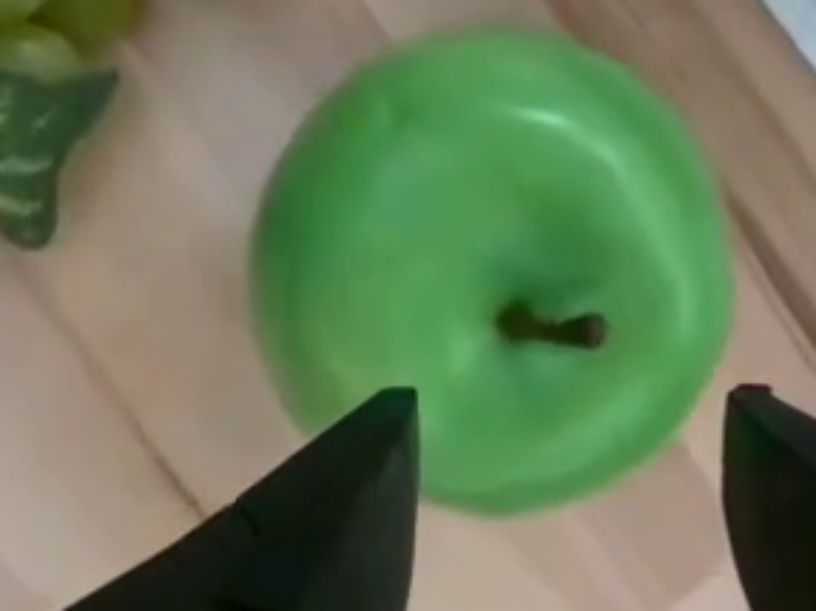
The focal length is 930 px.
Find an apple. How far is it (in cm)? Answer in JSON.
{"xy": [493, 257], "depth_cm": 13.5}
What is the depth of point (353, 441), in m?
0.09
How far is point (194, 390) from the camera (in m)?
0.20
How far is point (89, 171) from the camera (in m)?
0.19
